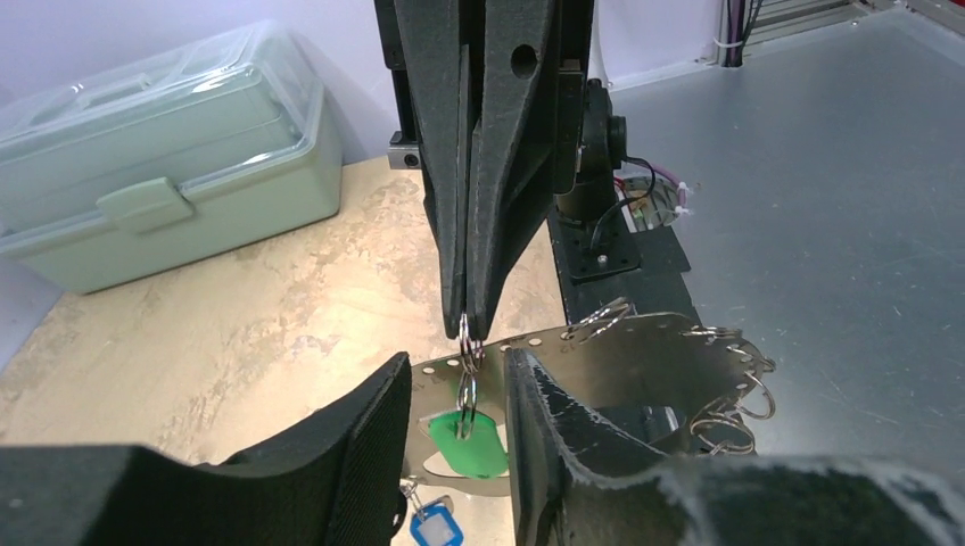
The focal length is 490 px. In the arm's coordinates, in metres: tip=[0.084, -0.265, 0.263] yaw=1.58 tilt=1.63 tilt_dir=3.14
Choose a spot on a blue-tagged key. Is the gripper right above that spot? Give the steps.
Blue-tagged key: pixel (434, 522)
Where the gripper would land: (463, 357)
Gap right in the image ≈ -0.095 m
Gap up in the image ≈ 0.039 m (as if seen from straight overhead; perspective puts the point's pixel below the landing spot)
Image right, in the arm's axes = (cos(yaw), sin(yaw)) = (cos(1.58), sin(1.58)) = (-0.009, 1.000)
Image up, in the arm's axes = (-sin(yaw), cos(yaw)) = (-1.000, -0.009)
Move = gap right * image right + gap up * image up = -0.095 * (-0.009, 1.000) + 0.039 * (-1.000, -0.009) = (-0.038, -0.095) m
New position = tip + move = (0.084, -0.265) + (-0.038, -0.095) = (0.046, -0.360) m
Distance to move = sqrt((-0.038)^2 + (-0.095)^2) = 0.102 m
Lined up (within 0.02 m)? 0.102 >= 0.02, so no
